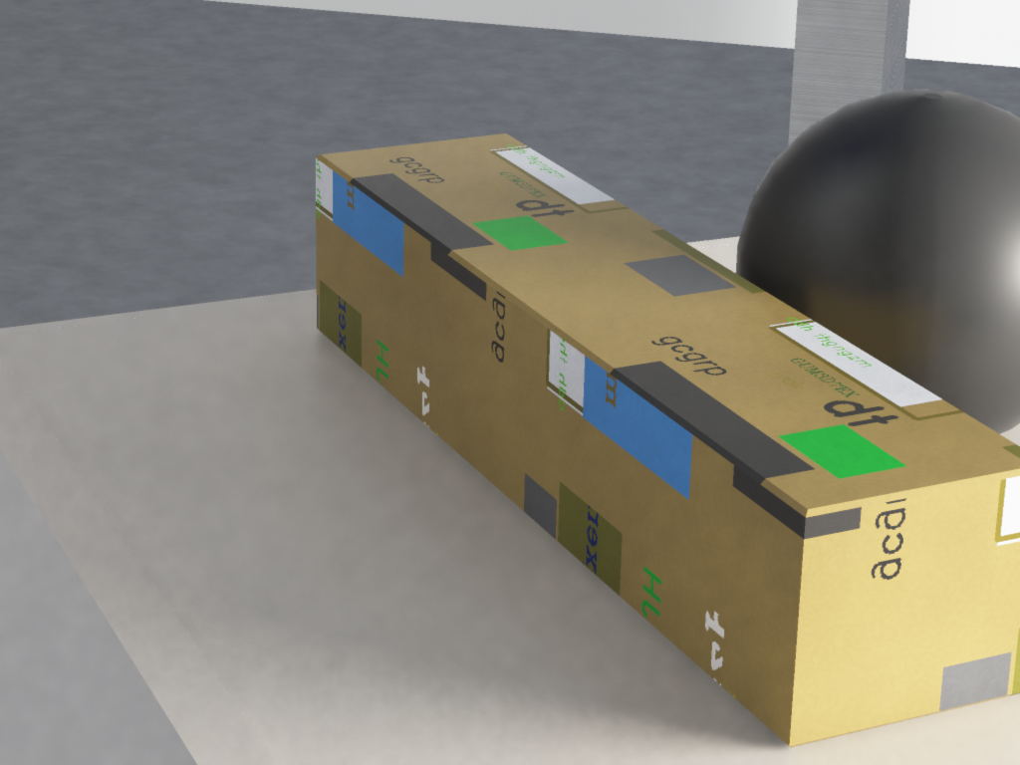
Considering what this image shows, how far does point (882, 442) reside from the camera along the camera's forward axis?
382 mm

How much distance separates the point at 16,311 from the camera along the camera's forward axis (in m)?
3.678

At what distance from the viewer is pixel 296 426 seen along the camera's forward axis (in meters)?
0.481

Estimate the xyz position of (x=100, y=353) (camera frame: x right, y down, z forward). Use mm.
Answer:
(-83, -6, 515)

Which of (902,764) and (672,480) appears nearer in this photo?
(902,764)

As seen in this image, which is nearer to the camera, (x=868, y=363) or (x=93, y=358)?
(x=868, y=363)

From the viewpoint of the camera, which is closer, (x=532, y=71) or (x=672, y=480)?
(x=672, y=480)

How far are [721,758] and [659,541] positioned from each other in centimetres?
4.3

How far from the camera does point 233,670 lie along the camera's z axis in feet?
1.284

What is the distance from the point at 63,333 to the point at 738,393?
0.589 feet

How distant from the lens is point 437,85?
4873 mm

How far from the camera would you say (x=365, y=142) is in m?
4.504

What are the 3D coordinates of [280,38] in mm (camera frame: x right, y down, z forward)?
(-467, -700, 5181)

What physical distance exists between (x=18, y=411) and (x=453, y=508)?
3.63 inches

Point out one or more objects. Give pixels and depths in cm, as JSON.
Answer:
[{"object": "ball", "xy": [903, 241], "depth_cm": 43.7}]

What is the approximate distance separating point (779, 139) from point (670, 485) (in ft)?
13.885

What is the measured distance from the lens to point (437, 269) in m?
0.465

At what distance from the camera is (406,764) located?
1.203 ft
